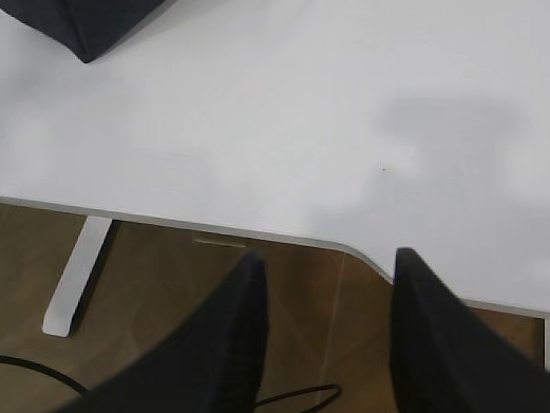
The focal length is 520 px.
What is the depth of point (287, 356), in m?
1.091
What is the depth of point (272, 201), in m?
0.368
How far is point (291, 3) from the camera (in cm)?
45.5
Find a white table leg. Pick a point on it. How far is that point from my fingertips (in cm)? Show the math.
Where the fingertips would meet: at (324, 286), depth: about 12.1 cm
White table leg: at (79, 276), depth: about 117.3 cm
Ahead = object depth - fingertip depth = 117.3 - 12.1 = 105.2 cm
Right of the fingertips: about -56.0 cm
Down from the fingertips: about 19.7 cm
Total distance = sqrt(ahead^2 + right^2 + down^2) = sqrt(105.2^2 + (-56.0)^2 + 19.7^2) = 120.8 cm
